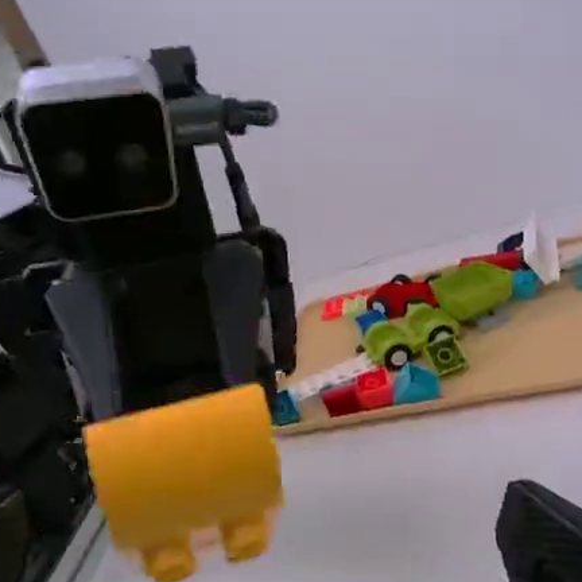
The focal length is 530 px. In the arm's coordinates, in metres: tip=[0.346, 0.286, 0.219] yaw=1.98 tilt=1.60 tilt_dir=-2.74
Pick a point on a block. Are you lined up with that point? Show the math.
Block: pixel (186, 465)
Spot straight below the gripper: (265, 513)
Gap right in the picture ≈ -0.010 m
Gap up in the picture ≈ 0.003 m
Picture right, in the arm's axes = (cos(yaw), sin(yaw)) = (cos(1.98), sin(1.98)) = (-0.398, 0.917)
Picture up, in the arm's axes = (-sin(yaw), cos(yaw)) = (-0.917, -0.398)
Move = gap right × picture right + gap up × picture up = -0.010 × (-0.398, 0.917) + 0.003 × (-0.917, -0.398) = (0.001, -0.010) m
Target = tip + move = (0.346, 0.286) + (0.001, -0.010) = (0.347, 0.276) m
Length of the move = √(0.001² + (-0.010)²) = 0.010 m
Lined up (within 0.02 m)? 0.010 < 0.02, so yes
